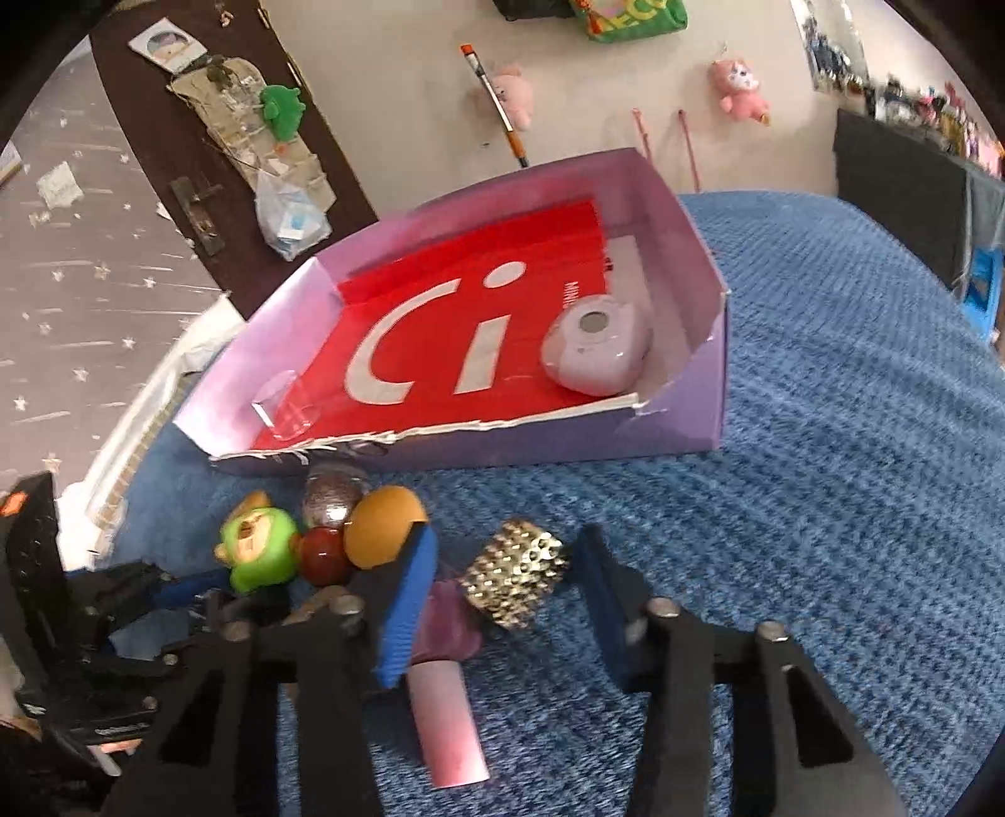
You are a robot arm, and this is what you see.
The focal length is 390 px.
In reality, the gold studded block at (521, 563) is 0.023 m wide.
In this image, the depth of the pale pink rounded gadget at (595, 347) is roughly 0.149 m.
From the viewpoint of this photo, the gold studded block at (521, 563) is 0.107 m away.
